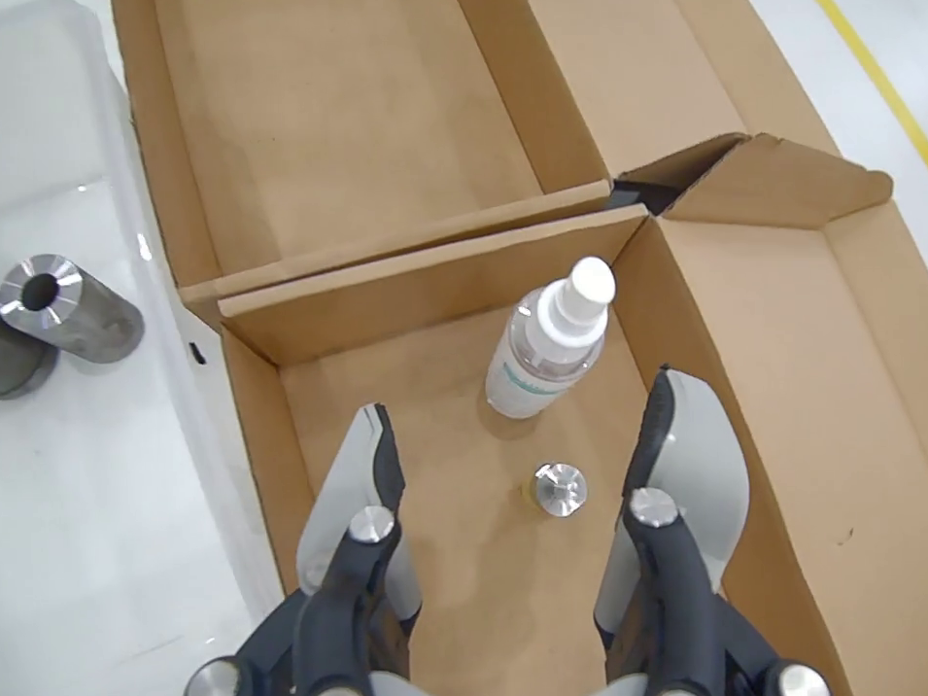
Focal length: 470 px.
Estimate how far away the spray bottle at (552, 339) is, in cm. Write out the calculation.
Physical span ≈ 3.9 cm
Endpoints: (517, 304), (585, 372)
Span in pixels = √((585 − 517)² + (372 − 304)²) = 96 px
Distance from the camera = focal length × physical span ÷ span in pixels = 470 × 3.9 ÷ 96 = 19.1 cm
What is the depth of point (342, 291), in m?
0.211
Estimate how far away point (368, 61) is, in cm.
30.3
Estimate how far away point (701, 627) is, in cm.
6.9
